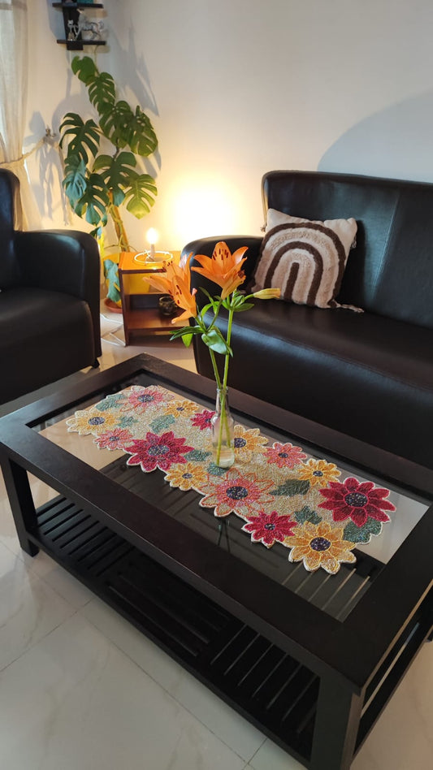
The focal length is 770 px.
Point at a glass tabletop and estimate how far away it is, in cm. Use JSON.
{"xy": [232, 525], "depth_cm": 173.5}
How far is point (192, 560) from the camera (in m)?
1.61
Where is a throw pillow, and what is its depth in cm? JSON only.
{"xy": [305, 258], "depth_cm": 277.7}
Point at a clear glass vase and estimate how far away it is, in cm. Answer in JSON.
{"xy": [222, 431], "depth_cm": 186.3}
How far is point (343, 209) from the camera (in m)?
2.87
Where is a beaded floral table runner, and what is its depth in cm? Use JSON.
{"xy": [249, 482], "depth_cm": 184.2}
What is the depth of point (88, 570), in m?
2.00
